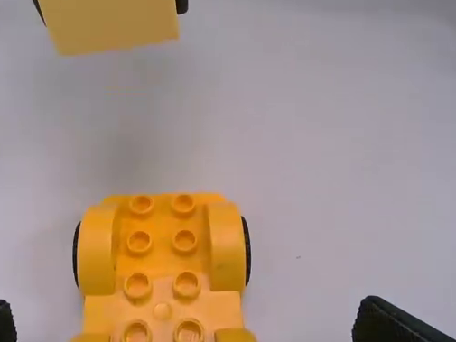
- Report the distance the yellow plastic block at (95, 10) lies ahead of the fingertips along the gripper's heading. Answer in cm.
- 2.4 cm ahead.
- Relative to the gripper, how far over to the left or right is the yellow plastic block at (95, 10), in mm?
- About 22 mm left.
